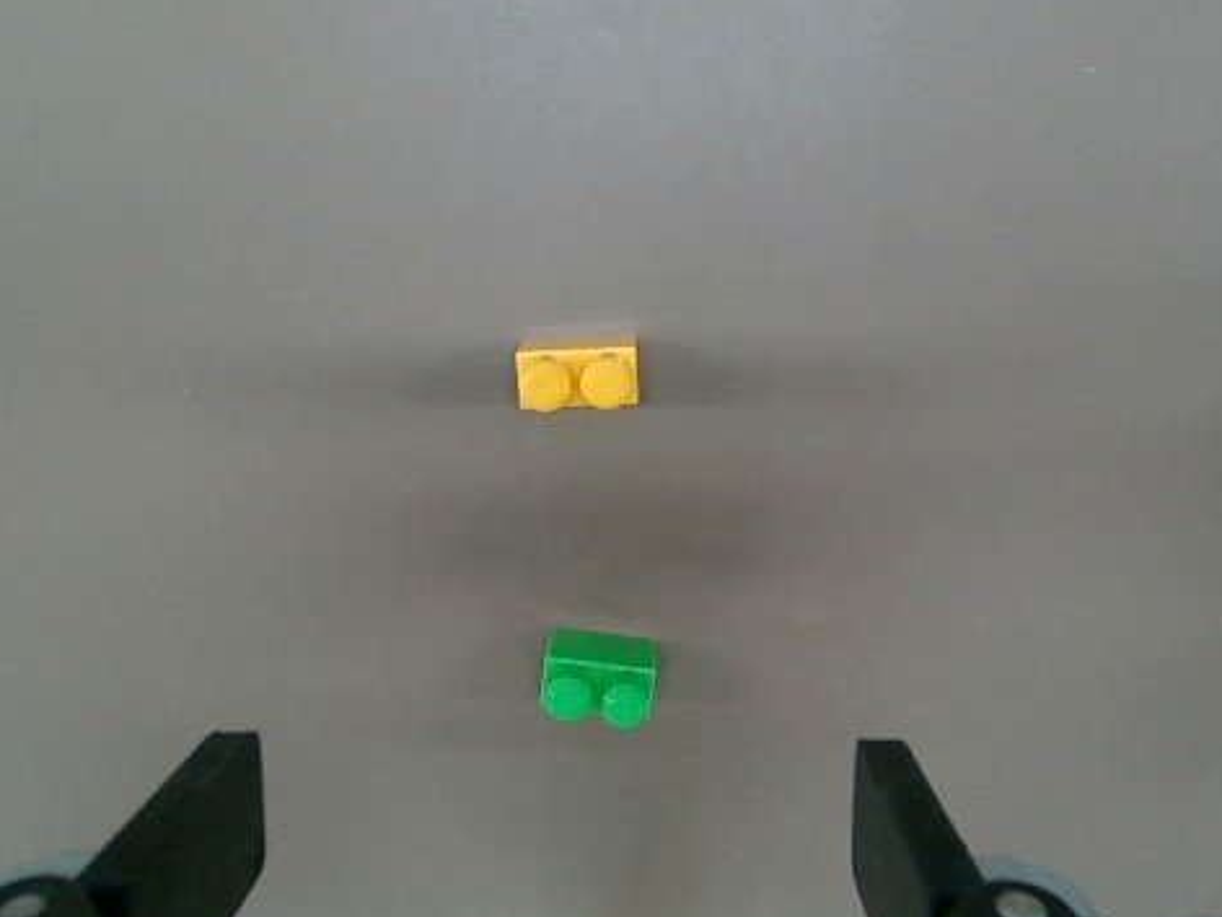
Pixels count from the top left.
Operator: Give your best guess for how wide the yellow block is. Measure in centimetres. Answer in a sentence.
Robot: It's about 3.4 cm across.
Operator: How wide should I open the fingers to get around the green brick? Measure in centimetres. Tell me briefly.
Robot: Maybe 6.0 cm.
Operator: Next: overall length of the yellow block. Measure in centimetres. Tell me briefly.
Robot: 6.0 cm end to end.
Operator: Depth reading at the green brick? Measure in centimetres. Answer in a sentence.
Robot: I'd say 55.4 cm.
